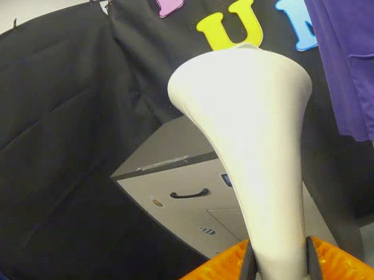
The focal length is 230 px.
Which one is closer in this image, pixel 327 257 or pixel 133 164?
pixel 327 257

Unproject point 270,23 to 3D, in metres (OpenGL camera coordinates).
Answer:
(0.316, 0.593, -0.862)

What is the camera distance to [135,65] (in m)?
1.270

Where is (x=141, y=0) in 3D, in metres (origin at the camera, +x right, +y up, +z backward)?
(-0.355, 0.872, -1.107)

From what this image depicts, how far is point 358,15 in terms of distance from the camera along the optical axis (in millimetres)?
289

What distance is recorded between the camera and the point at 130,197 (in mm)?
661

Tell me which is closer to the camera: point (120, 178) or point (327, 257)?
point (327, 257)

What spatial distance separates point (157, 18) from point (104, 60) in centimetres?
38.4

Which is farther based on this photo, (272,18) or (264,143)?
(272,18)

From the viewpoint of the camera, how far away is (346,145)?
0.867 m

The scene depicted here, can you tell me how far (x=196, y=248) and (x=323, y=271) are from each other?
758 mm

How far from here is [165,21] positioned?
110.4 cm

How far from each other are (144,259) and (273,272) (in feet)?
4.384

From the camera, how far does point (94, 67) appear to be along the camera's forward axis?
3.804 feet

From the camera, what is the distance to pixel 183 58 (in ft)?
3.744

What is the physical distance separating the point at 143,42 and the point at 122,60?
0.172 metres

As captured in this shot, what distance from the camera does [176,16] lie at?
1064 mm
